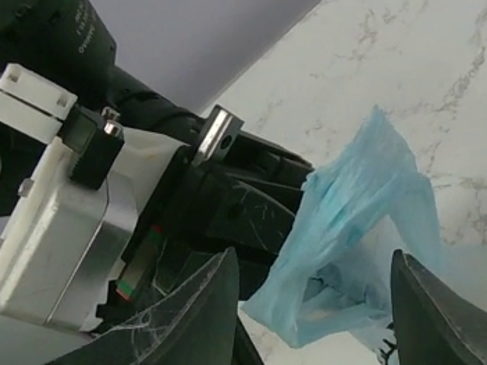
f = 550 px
Would you say the plastic bag located at column 368, row 202 is left or right of the gripper?
Right
How far does the hand have to reach forward to get level with the plastic bag located at column 368, row 202? Measure in m.
0.024 m
